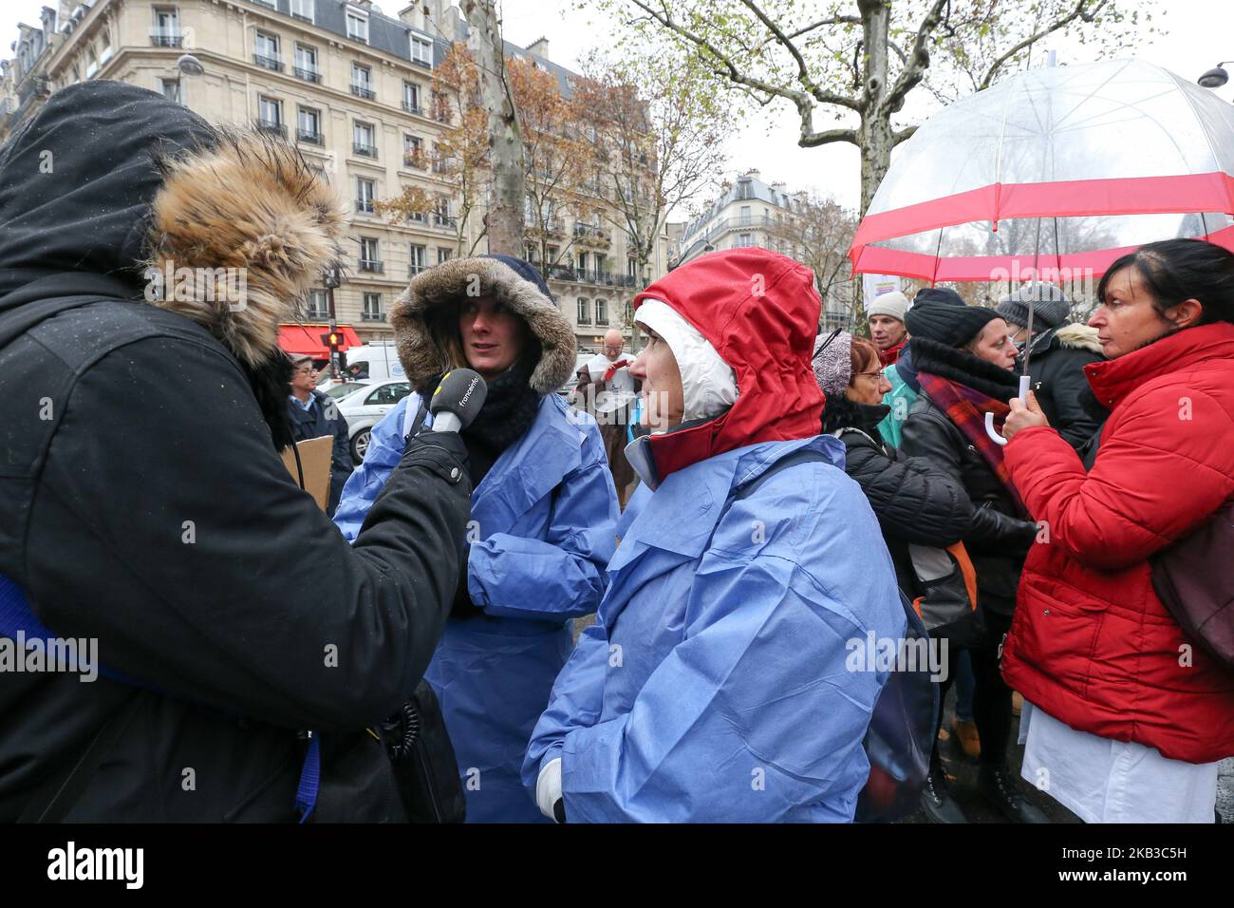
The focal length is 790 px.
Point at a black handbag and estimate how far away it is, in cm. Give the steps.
Position in the image: (393, 769)
Opposite edges: (317, 798), (453, 747)
Span in the image = sqrt((453 - 317)^2 + (798 - 747)^2) = 145 px
Actual span: about 20.9 cm
Distance from the camera = focal length * actual span / span in the image = 790 * 20.9 / 145 = 113.9 cm
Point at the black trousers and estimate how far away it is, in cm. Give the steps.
Position in the image: (983, 693)
Opposite edges: (981, 761), (988, 611)
Span in the image = sqrt((988 - 981)^2 + (761 - 611)^2) = 150 px
Actual span: about 43.7 cm
Distance from the camera = focal length * actual span / span in the image = 790 * 43.7 / 150 = 230.2 cm
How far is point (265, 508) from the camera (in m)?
0.864
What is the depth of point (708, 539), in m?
1.173
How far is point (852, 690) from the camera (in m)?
1.062
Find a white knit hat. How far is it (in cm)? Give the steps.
Position in the image: (691, 362)
Opposite edges: (650, 299), (723, 410)
Span in the image = sqrt((723 - 650)^2 + (410 - 299)^2) = 133 px
Actual span: about 20.6 cm
Distance from the camera = focal length * actual span / span in the image = 790 * 20.6 / 133 = 122.4 cm
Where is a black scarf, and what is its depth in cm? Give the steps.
Position in the image: (501, 416)
Opposite edges: (472, 487), (533, 357)
Span in the image = sqrt((533 - 472)^2 + (487 - 357)^2) = 144 px
Actual span: about 30.9 cm
Distance from the camera = focal length * actual span / span in the image = 790 * 30.9 / 144 = 169.5 cm
